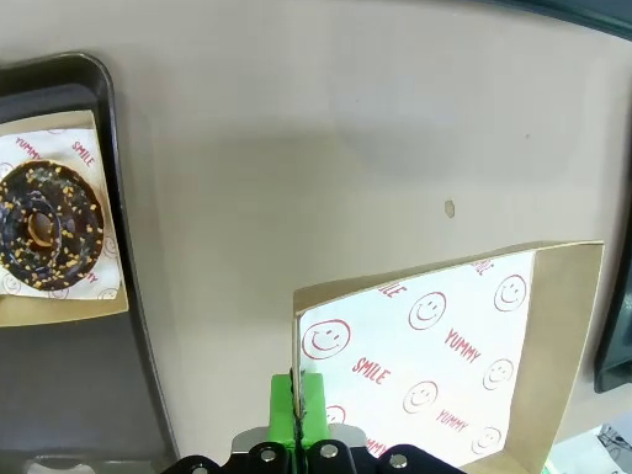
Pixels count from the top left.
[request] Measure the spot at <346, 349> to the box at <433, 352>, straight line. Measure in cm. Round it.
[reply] 3 centimeters
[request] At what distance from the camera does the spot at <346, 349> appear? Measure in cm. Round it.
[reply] 15 centimeters
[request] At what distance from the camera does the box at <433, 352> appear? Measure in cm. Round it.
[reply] 16 centimeters
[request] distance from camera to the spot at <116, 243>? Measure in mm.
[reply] 286 millimeters
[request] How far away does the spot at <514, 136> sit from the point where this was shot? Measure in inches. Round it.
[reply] 14 inches
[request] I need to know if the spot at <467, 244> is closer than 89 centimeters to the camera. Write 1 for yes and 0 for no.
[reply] 1
